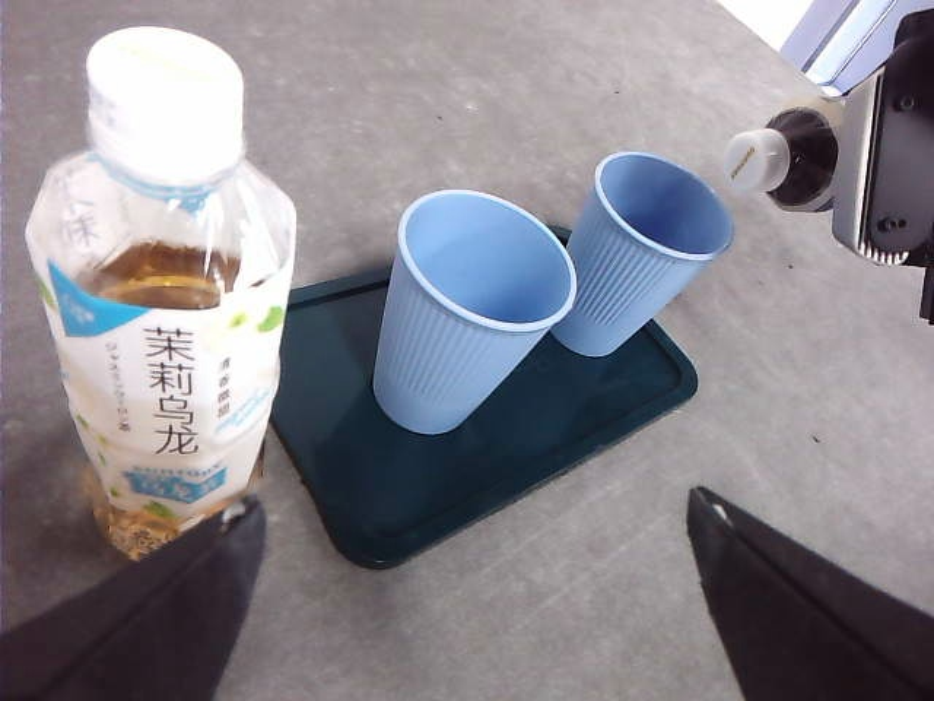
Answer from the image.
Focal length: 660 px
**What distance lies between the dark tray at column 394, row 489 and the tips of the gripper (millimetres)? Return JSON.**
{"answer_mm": 213}

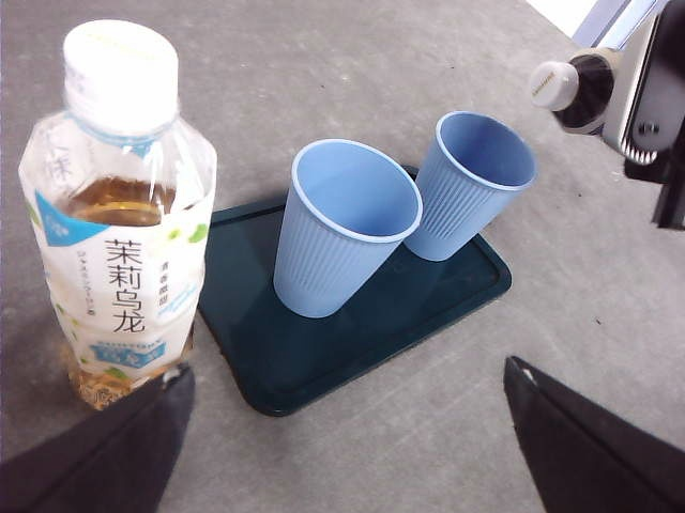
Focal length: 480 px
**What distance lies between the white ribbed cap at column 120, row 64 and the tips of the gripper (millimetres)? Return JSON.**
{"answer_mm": 106}

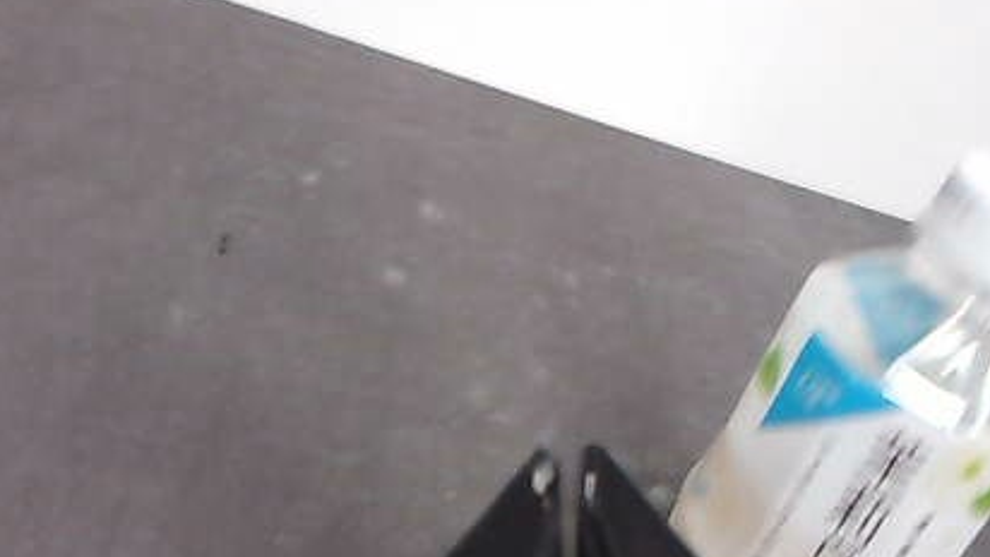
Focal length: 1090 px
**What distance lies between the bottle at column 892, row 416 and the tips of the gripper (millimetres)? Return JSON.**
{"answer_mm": 124}

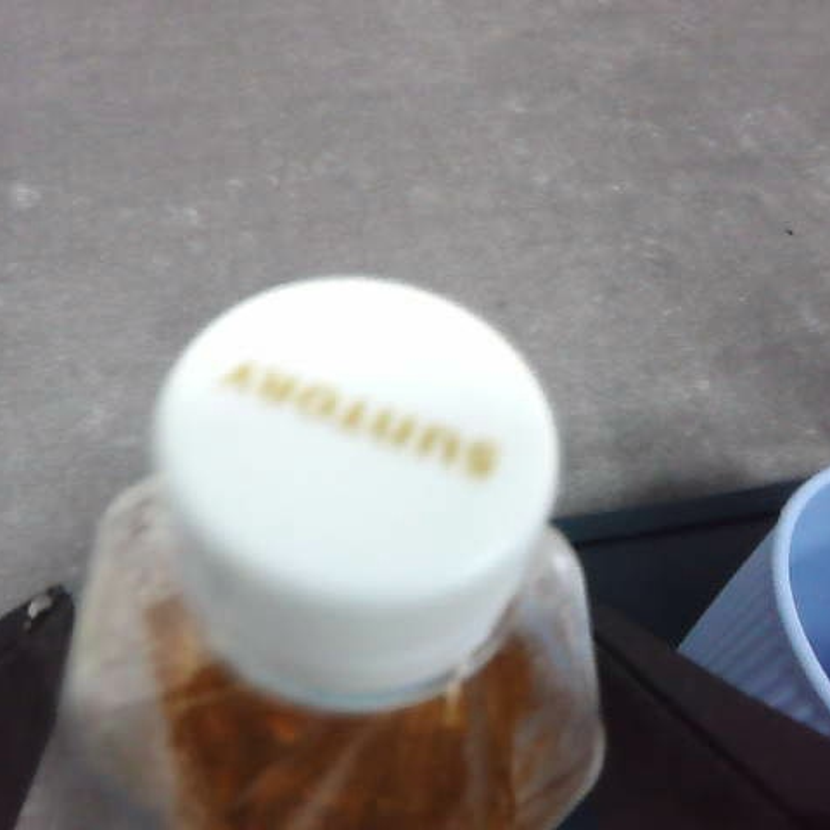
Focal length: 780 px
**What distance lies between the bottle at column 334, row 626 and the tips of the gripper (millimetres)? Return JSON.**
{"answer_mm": 66}

